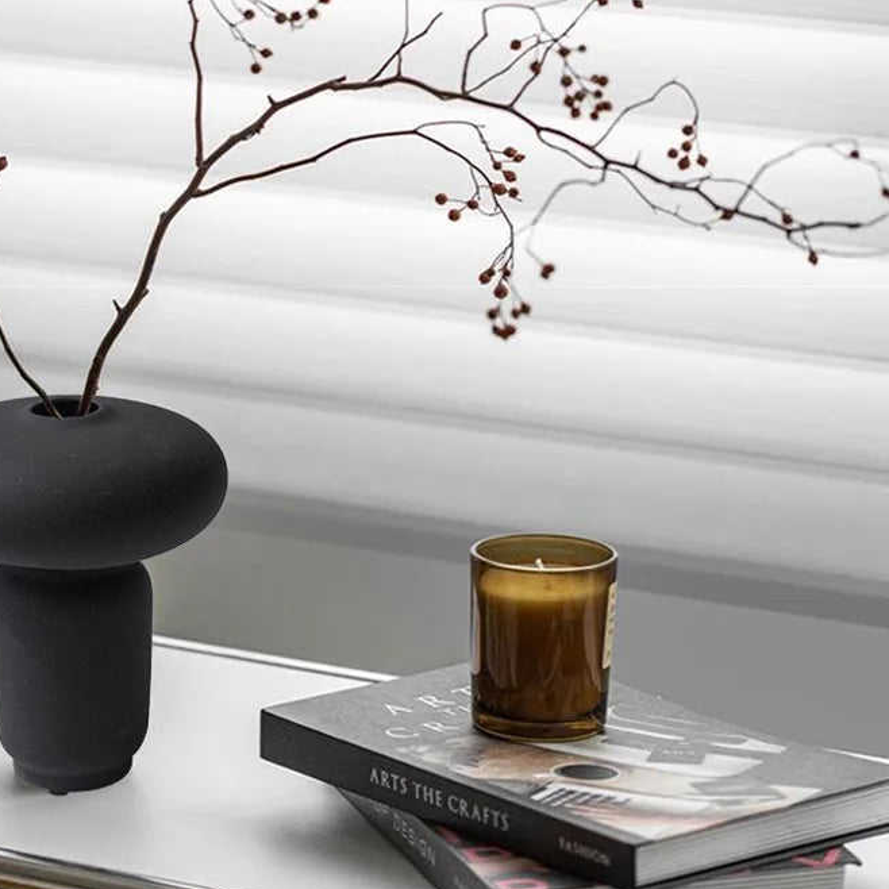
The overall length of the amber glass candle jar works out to 0.10 m.
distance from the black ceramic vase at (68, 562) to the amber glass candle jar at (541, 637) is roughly 0.23 m
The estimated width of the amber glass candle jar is 0.07 m.
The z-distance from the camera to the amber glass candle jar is 1.41 m.
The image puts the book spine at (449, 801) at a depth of 1.36 m.
